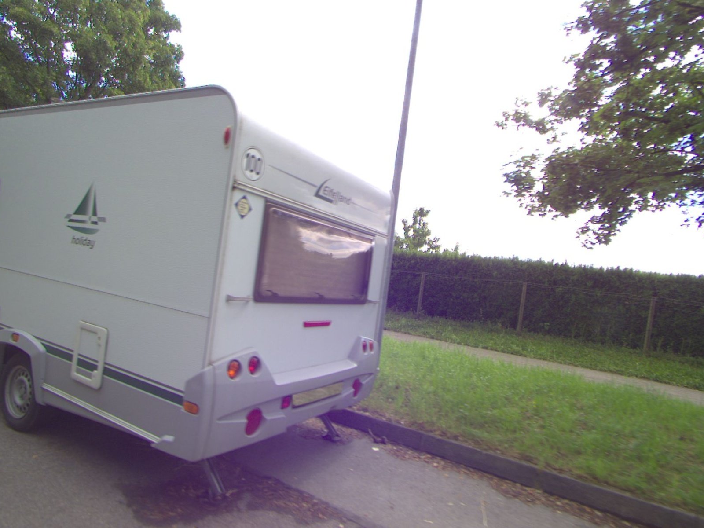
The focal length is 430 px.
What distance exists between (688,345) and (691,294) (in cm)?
130

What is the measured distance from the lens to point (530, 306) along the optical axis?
521 inches

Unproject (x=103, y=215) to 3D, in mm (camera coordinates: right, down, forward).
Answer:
(-1675, -310, 2960)

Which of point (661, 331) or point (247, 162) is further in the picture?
point (661, 331)

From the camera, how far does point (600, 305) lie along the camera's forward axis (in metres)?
12.3

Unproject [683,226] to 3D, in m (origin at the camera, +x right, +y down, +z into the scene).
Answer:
(3.19, -0.35, 4.15)

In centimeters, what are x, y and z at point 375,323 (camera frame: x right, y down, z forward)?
(22, 54, 411)

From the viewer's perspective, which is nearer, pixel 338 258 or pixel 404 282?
pixel 338 258

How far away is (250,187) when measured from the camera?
2.52 meters

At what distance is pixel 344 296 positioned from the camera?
3.55 m

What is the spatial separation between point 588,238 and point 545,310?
19.4ft

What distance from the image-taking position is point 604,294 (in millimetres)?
12250

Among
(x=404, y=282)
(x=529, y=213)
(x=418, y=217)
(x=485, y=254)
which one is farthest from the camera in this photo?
(x=418, y=217)

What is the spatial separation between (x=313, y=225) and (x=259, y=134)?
0.84 m

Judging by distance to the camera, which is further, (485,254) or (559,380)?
(485,254)

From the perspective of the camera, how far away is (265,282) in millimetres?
2720

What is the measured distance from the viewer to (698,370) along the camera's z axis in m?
10.5

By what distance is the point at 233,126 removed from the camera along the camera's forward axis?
2425 mm

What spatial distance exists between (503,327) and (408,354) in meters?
7.69

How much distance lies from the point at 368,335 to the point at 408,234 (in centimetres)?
1671

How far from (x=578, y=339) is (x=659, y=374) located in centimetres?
240

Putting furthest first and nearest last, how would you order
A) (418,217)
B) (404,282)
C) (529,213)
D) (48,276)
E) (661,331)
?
(418,217) > (404,282) > (661,331) > (529,213) > (48,276)

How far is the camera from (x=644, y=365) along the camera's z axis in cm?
1059
